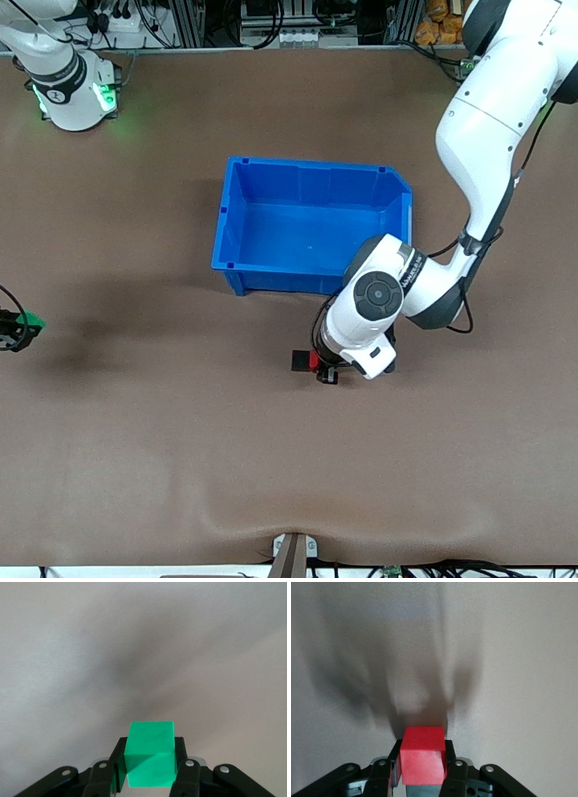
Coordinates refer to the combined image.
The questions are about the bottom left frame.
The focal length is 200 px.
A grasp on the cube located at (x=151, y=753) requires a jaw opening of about 0.03m.
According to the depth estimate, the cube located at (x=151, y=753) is 0.13m from the camera.
